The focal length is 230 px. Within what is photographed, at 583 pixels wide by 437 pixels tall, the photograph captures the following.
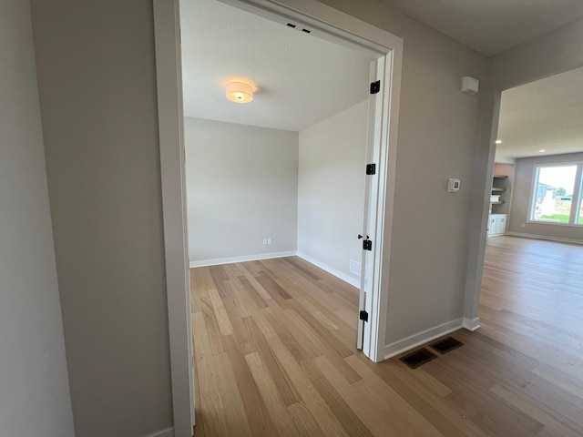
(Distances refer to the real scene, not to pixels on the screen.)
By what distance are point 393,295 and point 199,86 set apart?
2.95m

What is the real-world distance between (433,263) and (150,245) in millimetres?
2143

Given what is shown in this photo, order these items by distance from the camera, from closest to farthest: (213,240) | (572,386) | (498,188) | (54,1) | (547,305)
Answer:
(54,1), (572,386), (547,305), (213,240), (498,188)

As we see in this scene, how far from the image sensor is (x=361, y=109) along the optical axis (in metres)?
2.99

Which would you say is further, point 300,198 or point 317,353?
point 300,198

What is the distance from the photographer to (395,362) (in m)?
1.81

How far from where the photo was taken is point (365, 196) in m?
1.79

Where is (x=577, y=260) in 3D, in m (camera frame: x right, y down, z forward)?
(5.92, 0.87, 4.67)

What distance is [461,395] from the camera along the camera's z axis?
59.2 inches

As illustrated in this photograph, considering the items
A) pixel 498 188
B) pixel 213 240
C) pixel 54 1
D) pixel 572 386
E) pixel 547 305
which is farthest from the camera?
pixel 498 188

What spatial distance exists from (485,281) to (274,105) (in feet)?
13.5

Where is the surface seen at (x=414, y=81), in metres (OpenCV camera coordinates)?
(0.91, -1.01, 1.67)

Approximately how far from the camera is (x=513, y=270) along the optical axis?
13.1 feet

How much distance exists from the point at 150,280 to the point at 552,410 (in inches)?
98.0

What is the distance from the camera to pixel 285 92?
2.72 m

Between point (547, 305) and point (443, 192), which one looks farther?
point (547, 305)

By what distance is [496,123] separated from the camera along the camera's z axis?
6.79ft

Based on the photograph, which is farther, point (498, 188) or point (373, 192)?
point (498, 188)

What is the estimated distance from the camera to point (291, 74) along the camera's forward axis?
7.52 ft

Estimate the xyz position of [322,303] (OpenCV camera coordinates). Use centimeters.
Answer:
(38, 103, 274)

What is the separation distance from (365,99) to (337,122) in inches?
25.3

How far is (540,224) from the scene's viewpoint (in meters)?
7.18

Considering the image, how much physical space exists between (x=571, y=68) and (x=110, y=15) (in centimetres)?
288
